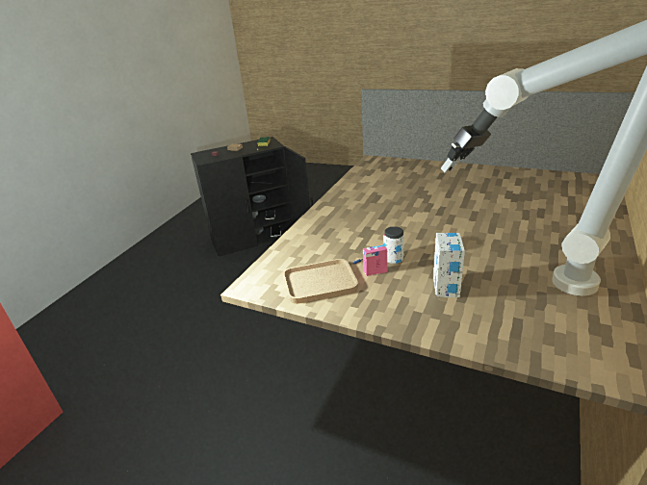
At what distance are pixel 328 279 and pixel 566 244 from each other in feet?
2.260

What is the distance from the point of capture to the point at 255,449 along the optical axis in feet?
5.936

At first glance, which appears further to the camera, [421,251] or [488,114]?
[421,251]

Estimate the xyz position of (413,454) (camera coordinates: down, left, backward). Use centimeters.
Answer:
(84.3, -35.6, -174.6)

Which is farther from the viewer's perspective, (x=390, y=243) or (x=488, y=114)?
(x=390, y=243)

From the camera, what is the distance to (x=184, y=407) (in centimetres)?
201.8

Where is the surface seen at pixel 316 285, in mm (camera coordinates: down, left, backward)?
(137, 24, -1390)

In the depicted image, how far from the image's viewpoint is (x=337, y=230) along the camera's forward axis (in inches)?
66.51

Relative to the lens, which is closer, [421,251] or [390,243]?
[390,243]

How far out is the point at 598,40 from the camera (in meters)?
1.017

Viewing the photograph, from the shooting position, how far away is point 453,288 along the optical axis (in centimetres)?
127.7

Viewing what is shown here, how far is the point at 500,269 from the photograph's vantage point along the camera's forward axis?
4.575 feet

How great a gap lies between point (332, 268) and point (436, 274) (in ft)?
1.143

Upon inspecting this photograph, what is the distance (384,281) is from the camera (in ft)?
4.549

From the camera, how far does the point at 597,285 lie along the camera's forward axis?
4.091 ft

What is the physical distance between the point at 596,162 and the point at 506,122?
410 millimetres

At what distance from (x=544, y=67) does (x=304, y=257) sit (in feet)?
2.953
